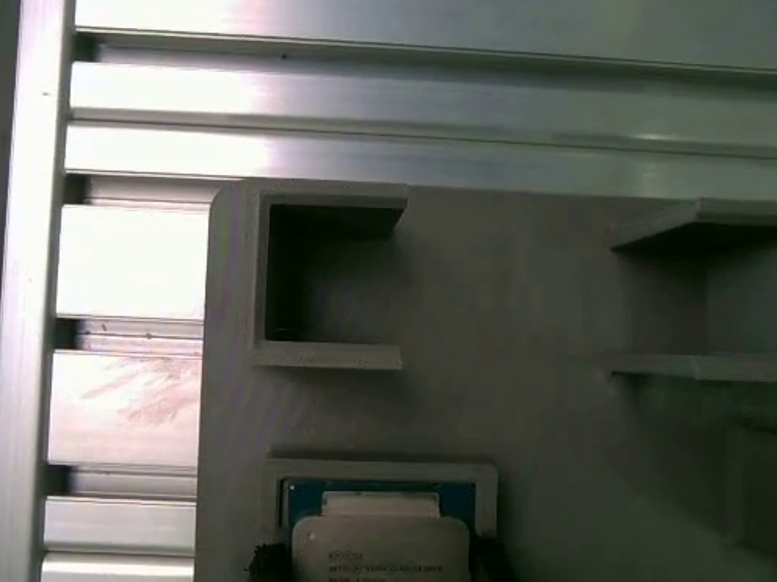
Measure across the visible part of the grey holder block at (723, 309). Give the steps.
Physical span ≈ 3.7 cm
Edges: (721, 379), (728, 202)
Apparent span = √((728 − 721)² + (379 − 202)²) = 177 px
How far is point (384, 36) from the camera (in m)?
0.172
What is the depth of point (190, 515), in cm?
16.7
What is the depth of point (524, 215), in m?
0.167
